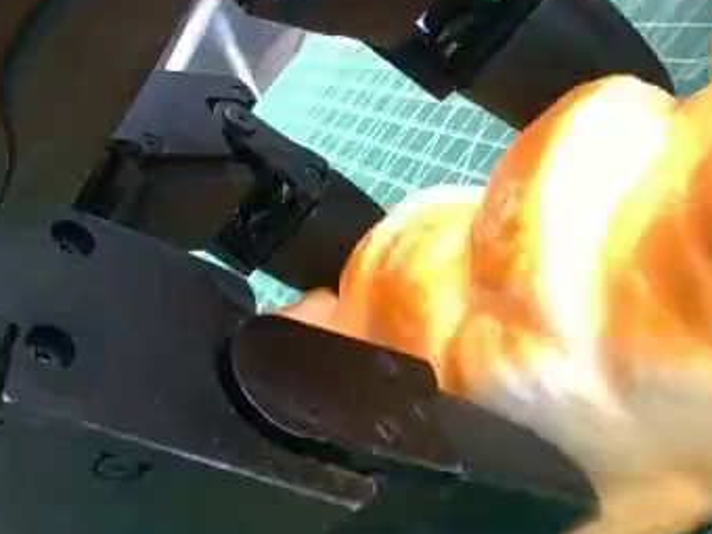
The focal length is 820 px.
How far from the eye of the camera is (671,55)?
187 mm

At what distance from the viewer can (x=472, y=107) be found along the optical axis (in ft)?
0.759

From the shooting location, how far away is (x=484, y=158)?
213mm

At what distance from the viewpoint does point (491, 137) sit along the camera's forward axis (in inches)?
8.52
